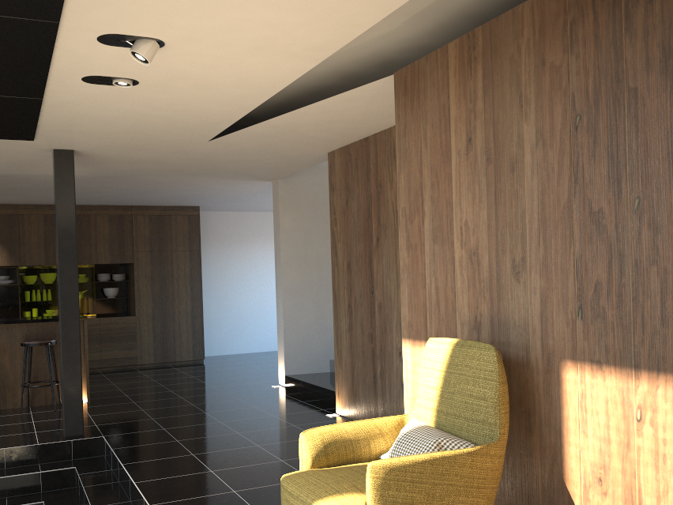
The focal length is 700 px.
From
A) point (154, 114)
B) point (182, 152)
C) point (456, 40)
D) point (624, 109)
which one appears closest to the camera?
point (624, 109)

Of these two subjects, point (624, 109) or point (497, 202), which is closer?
point (624, 109)

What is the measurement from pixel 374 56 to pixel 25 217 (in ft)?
25.3

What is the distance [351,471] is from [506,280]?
1198 mm

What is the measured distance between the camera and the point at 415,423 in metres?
3.48

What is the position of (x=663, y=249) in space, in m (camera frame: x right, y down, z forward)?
(1.23, -0.01, 2.68)

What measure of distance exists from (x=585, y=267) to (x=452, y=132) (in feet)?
3.98

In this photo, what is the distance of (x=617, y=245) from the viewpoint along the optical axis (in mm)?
2872

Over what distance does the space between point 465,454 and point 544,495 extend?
58 cm

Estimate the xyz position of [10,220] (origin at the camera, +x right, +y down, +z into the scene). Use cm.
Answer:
(-504, -49, 1075)

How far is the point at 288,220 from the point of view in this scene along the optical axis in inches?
359

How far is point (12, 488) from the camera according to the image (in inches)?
230

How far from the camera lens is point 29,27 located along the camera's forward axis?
339 centimetres

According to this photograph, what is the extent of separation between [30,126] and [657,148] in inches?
181

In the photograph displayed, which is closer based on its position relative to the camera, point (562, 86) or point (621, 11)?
point (621, 11)

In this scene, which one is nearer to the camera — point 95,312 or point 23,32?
point 23,32

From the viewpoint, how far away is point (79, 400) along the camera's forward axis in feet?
21.3

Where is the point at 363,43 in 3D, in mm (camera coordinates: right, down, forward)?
(185, -1426, 4846)

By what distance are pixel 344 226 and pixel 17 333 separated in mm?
4162

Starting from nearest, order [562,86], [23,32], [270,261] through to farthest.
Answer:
[562,86] → [23,32] → [270,261]

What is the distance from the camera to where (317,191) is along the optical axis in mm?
9259

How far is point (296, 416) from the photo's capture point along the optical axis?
23.3 ft

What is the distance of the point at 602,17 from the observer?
9.64ft
